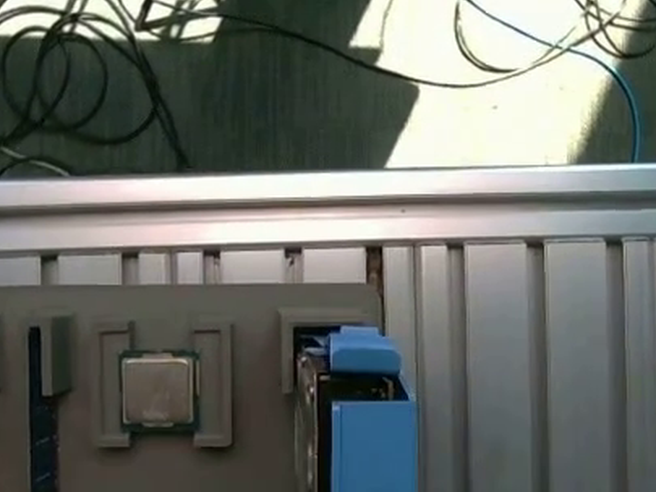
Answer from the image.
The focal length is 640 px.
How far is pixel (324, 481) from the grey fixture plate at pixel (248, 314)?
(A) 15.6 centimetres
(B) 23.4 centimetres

A

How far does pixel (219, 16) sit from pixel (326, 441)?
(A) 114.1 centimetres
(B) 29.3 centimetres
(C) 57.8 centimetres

A

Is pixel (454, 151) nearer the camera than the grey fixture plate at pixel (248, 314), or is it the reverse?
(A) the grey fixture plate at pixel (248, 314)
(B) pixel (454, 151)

A

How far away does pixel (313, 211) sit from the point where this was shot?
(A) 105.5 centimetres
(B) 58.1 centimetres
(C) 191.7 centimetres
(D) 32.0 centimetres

D

